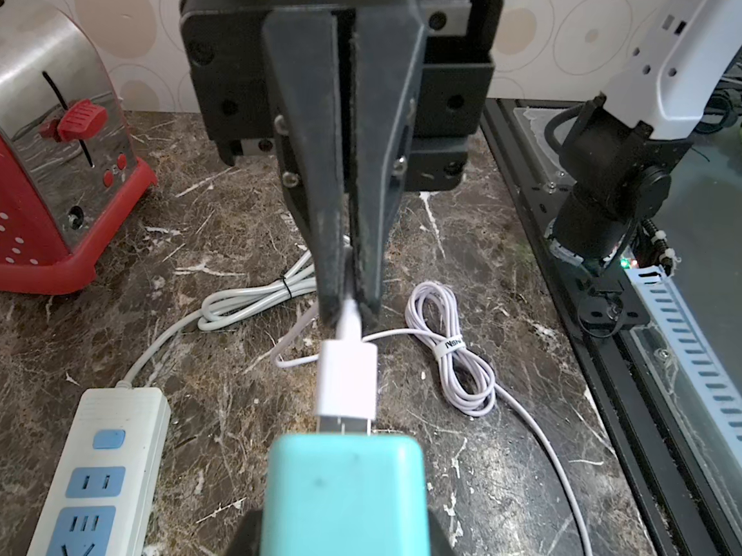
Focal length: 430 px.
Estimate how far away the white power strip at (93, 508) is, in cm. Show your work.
Physical size ≈ 6.4 cm
Endpoints: (49, 493), (146, 526)
Size in pixels = √((146 − 49)² + (526 − 493)²) = 102 px
Depth = focal length × physical size ÷ size in pixels = 430 × 6.4 ÷ 102 = 27.0 cm
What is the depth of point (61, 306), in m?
0.403
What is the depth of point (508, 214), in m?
0.516
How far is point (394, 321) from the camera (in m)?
0.410
